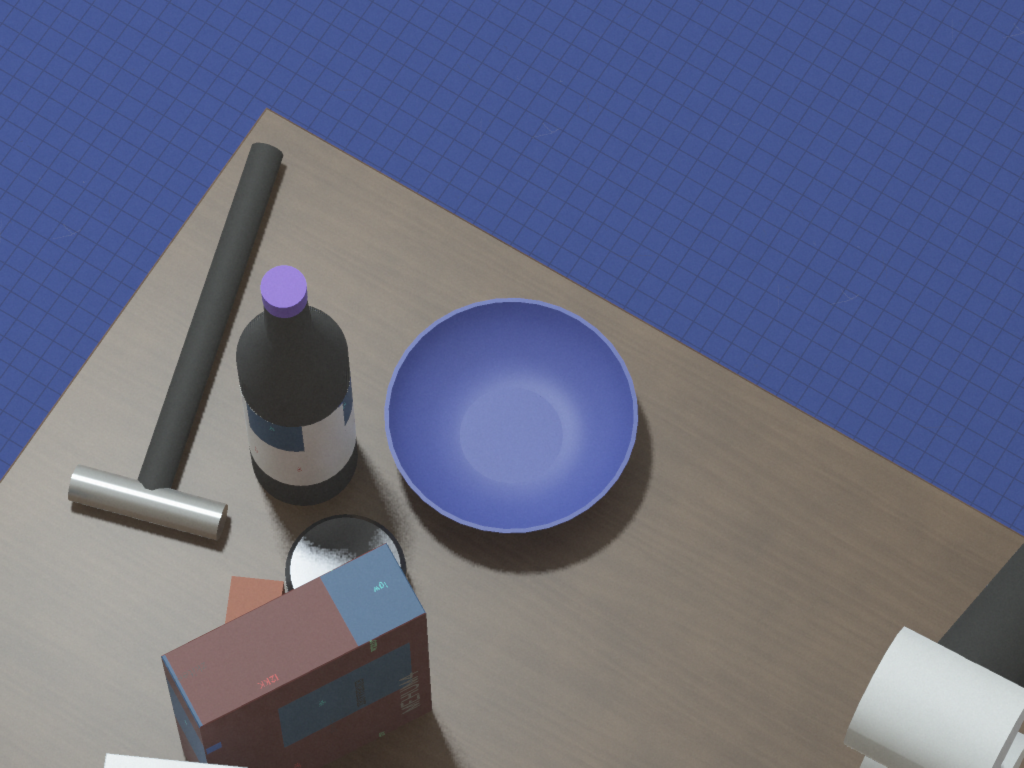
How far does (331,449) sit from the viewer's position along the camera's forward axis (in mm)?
3080

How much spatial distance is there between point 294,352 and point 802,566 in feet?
1.392

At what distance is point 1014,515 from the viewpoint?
4132 mm

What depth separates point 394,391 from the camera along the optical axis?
3.151 m

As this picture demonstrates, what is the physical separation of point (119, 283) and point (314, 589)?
134.7cm

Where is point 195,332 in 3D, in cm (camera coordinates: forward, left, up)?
(318.5, 22.7, 3.7)

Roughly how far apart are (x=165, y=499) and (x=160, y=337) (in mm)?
138

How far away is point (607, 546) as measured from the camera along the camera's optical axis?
3.147 m

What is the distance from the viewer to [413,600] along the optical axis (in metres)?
2.917

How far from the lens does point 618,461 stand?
3136mm

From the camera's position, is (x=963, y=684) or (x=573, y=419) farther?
(x=573, y=419)

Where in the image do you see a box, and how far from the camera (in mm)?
(306, 671), 2898 mm

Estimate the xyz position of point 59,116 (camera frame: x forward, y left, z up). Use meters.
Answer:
(4.292, 0.437, 0.258)

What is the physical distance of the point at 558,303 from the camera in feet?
10.562

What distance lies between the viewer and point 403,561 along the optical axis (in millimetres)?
3109

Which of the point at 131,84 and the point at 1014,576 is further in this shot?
the point at 131,84

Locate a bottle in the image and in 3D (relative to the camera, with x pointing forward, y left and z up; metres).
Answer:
[297, 395], at (2.981, 0.144, -0.008)

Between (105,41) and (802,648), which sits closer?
(802,648)

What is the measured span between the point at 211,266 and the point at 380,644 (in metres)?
0.407
